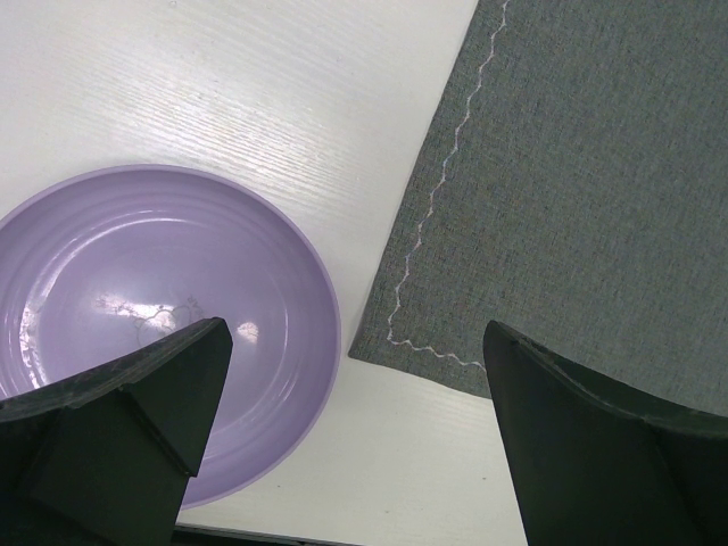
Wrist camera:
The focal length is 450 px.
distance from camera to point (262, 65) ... 25.9cm
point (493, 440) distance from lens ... 35.1cm
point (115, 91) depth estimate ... 23.9cm
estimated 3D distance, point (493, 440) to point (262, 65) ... 31.4cm
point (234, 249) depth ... 26.9cm
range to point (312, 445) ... 30.7cm
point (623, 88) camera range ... 33.5cm
